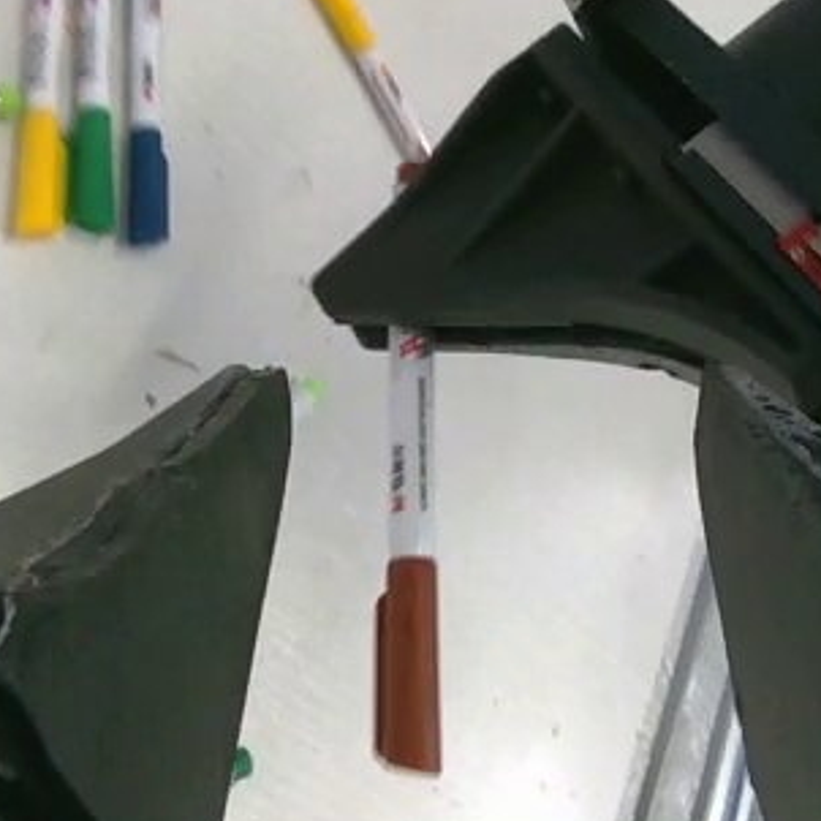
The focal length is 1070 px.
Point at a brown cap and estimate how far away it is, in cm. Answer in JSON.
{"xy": [406, 700], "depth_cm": 20.8}
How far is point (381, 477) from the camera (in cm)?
37.7
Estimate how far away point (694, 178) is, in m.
0.203
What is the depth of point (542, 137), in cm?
23.9
